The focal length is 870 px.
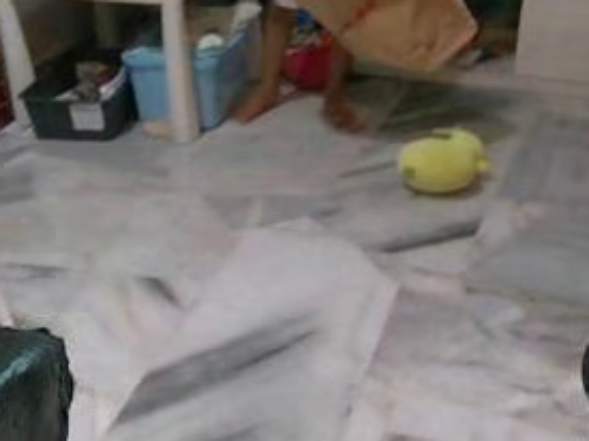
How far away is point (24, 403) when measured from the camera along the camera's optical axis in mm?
81

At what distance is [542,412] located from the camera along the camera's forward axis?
1.209 meters

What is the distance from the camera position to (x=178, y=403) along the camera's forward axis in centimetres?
124.1

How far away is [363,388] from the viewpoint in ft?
4.128

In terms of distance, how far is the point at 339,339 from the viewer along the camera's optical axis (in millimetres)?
1359

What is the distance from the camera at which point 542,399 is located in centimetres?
123.1

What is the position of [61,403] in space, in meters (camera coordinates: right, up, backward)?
(-0.027, -0.021, -0.098)

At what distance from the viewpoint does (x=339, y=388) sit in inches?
49.58

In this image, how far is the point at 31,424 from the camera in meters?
0.085

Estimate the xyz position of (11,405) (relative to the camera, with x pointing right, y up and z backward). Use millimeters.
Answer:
(-26, -17, -78)

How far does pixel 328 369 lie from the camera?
4.259 ft
